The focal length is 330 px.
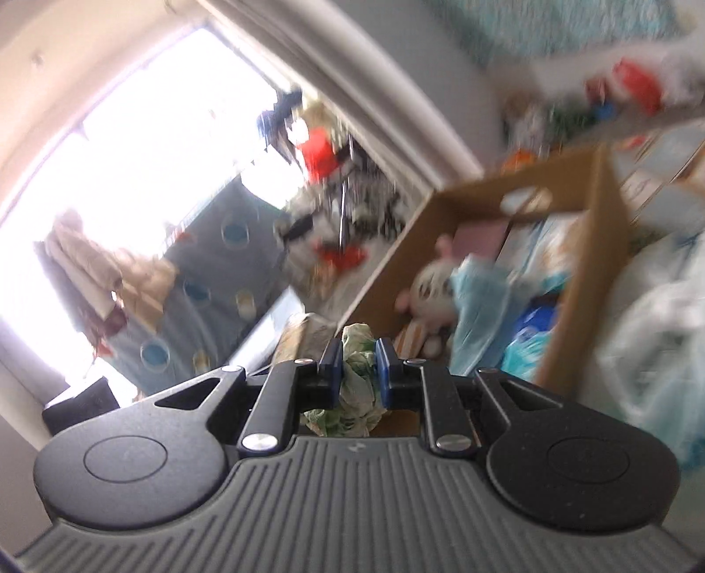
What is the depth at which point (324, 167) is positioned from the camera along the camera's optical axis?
2123 millimetres

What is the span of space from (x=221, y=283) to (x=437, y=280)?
2.165 m

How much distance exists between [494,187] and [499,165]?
1.332 meters

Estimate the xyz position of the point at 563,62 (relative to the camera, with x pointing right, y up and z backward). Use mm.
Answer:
(1062, 1067, -1201)

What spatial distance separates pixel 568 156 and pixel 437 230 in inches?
9.62

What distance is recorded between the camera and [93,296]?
1.380m

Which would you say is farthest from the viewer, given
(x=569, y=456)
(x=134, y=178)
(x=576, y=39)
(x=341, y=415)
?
(x=134, y=178)

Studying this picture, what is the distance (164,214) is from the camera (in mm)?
2312

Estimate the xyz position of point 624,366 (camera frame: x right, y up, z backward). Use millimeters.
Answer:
(182, -66, -162)

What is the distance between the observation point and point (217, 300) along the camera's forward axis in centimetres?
226.9

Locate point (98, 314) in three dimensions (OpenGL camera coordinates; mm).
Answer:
(-1455, -252, -1416)

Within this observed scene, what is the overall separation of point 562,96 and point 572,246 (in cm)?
164.7

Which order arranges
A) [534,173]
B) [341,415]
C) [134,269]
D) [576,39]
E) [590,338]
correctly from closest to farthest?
1. [341,415]
2. [590,338]
3. [534,173]
4. [576,39]
5. [134,269]

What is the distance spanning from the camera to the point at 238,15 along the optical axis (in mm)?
1248

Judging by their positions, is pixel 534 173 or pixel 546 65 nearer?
pixel 534 173

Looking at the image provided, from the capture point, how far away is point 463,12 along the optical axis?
1.292 m

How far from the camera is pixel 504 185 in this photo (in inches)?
17.10

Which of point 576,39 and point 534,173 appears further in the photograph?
point 576,39

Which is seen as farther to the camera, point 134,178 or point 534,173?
point 134,178

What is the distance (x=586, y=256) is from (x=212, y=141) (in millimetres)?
2879

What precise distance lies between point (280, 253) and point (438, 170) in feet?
4.515

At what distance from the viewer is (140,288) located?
65.42 inches

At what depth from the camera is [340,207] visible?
6.032ft
